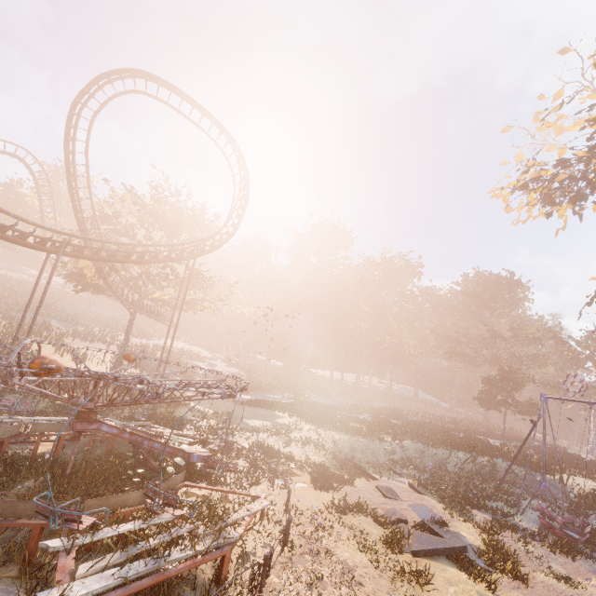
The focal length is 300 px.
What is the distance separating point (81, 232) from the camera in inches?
965

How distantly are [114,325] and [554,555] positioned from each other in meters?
57.2

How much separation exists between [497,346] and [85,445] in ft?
199

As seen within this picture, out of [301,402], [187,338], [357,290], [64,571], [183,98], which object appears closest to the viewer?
[64,571]

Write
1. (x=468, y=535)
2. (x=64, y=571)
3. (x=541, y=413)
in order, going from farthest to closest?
(x=541, y=413) → (x=468, y=535) → (x=64, y=571)

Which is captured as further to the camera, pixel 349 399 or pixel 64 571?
pixel 349 399

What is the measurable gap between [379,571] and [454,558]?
3.73m

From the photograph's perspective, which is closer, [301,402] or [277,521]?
[277,521]

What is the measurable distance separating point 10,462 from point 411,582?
1344cm

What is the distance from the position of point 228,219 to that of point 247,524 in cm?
1998

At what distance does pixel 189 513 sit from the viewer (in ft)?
23.8

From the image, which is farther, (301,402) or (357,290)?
(357,290)

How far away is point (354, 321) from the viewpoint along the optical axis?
6831 cm

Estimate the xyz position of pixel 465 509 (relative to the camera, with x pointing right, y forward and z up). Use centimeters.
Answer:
(786, 1401, -996)

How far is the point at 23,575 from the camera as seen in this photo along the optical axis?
5.68 metres

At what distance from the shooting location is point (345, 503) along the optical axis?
11875 millimetres

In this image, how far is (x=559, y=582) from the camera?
9742 mm

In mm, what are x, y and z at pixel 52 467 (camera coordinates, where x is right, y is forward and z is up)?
(-8402, 10203, -5787)

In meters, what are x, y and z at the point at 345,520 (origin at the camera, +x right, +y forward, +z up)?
(1.66, 10.52, -7.84)

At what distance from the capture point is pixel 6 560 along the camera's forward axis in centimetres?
668

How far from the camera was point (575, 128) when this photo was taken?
20.1m

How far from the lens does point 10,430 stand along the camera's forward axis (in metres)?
10.6

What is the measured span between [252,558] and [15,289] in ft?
191
